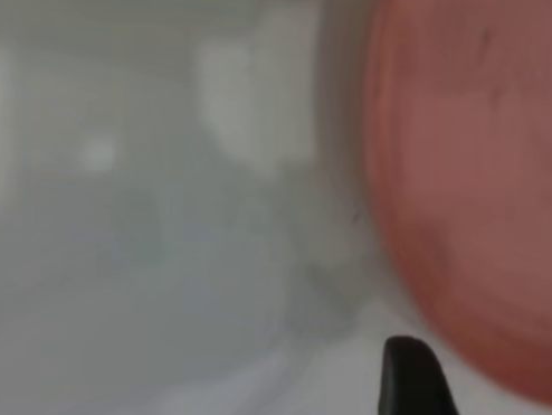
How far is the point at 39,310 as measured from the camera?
0.613 feet

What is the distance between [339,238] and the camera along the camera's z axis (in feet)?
0.68

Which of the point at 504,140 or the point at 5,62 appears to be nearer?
the point at 5,62

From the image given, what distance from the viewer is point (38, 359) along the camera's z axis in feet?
0.62

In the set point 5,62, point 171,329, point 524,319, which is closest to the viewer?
point 5,62

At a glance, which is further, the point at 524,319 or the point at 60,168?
the point at 524,319

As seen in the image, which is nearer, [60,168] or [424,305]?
[60,168]

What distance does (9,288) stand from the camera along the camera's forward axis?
7.23 inches

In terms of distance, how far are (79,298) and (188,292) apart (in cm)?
3.0

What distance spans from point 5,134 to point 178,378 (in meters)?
0.08

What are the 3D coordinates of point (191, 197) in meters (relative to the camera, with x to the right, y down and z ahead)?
(-0.024, -0.003, 0.193)

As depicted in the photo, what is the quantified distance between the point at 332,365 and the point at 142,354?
60 millimetres

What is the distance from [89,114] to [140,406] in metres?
0.09

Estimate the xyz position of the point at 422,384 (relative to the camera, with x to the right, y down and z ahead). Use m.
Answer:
(0.024, 0.029, 0.110)

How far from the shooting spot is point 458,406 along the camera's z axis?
0.23m

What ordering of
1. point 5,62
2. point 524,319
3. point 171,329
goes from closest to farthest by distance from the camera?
point 5,62 → point 171,329 → point 524,319

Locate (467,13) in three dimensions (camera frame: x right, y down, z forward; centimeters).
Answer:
(5.4, -5.5, 20.0)

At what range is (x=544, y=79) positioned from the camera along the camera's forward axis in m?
0.21

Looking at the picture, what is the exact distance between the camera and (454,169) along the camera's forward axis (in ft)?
0.68

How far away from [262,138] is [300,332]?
61 millimetres

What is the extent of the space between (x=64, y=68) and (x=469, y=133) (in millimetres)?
117

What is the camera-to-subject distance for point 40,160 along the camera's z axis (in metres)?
0.18

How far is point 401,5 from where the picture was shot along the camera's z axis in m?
0.19
